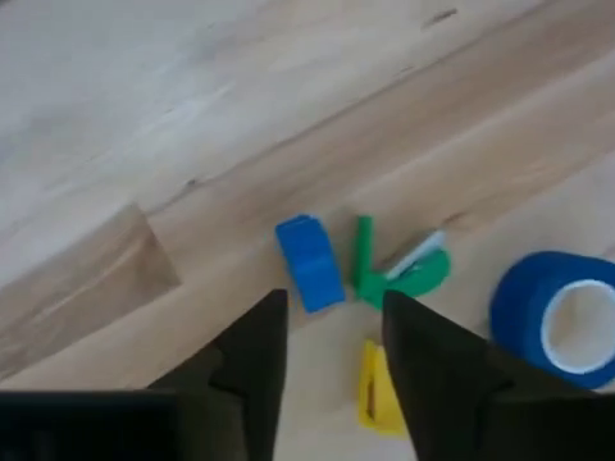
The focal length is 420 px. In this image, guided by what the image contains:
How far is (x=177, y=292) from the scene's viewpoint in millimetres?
179

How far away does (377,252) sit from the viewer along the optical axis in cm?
19.2

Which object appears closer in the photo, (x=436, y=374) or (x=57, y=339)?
(x=436, y=374)

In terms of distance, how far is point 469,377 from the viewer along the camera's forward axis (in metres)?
0.064

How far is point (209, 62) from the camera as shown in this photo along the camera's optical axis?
0.562ft

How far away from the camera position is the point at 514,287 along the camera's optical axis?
7.54 inches

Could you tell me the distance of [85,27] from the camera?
6.39 inches

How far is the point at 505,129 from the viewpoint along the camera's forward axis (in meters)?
0.196

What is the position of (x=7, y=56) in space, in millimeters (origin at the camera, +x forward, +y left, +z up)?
(159, 117, 68)

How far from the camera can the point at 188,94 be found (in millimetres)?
171

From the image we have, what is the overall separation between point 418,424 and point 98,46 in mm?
174

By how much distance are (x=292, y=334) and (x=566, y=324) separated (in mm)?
141

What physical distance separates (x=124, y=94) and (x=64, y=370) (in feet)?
0.392

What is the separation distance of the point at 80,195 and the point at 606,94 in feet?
0.809

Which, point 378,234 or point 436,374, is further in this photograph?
point 378,234

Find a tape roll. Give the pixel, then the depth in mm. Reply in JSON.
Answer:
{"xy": [565, 314], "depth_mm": 211}

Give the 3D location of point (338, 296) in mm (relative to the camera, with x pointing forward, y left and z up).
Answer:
(176, -13, -28)
